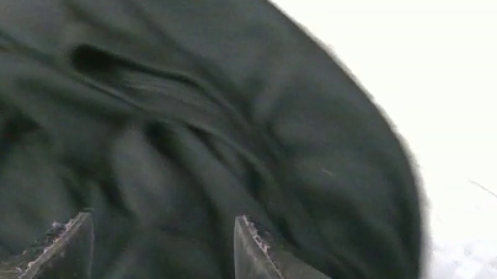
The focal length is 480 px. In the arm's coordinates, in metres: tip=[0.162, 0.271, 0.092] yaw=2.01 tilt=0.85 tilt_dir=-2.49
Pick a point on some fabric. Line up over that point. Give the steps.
Fabric: pixel (110, 75)
Spot straight below the gripper: (189, 211)
Gap right in the picture ≈ -0.038 m
Gap up in the picture ≈ 0.055 m
Picture right, in the arm's axes = (cos(yaw), sin(yaw)) = (cos(2.01), sin(2.01)) = (-0.425, 0.905)
Picture up, in the arm's axes = (-sin(yaw), cos(yaw)) = (-0.905, -0.425)
Move = gap right × picture right + gap up × picture up = -0.038 × (-0.425, 0.905) + 0.055 × (-0.905, -0.425) = (-0.034, -0.058) m
Goal = tip + move = (0.162, 0.271) + (-0.034, -0.058) = (0.128, 0.213) m
Distance to move = √((-0.034)² + (-0.058)²) = 0.067 m
Already lined up (within 0.02 m)? 0.067 ≥ 0.02, so no
